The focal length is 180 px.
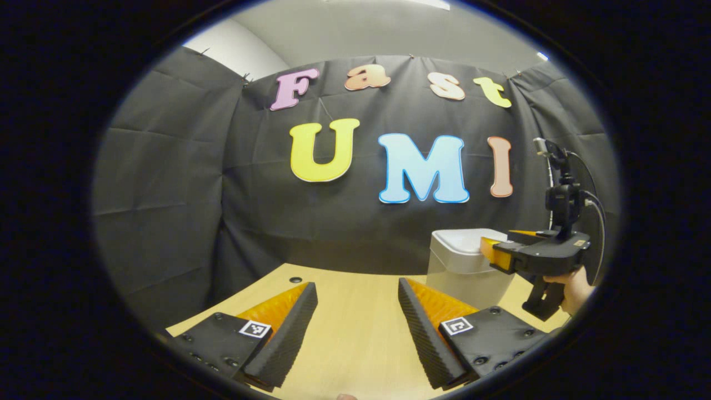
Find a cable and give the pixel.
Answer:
[603, 231]

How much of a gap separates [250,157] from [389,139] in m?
0.747

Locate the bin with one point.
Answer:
(464, 272)

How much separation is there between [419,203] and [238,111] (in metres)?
1.300

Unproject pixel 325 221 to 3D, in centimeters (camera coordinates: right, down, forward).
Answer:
(-13.4, 8.3, 79.7)

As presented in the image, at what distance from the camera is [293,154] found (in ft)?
2.634

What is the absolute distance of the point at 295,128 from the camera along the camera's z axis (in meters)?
0.799

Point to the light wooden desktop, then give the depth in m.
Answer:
(350,339), 0.348 m

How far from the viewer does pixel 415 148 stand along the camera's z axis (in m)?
0.718

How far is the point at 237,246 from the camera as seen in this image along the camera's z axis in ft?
2.885

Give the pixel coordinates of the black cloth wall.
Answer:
[166,194]

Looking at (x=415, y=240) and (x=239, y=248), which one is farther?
(x=239, y=248)

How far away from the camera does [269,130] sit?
827 millimetres

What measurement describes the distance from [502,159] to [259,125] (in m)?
1.355

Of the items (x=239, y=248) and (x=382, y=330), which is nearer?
(x=382, y=330)

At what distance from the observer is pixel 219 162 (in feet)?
2.796

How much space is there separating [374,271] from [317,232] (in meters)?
0.339

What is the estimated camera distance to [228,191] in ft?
2.868

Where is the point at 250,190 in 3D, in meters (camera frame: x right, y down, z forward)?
(-0.570, -0.097, 0.849)

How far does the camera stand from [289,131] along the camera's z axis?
0.812 metres

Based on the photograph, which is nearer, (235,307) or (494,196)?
(235,307)
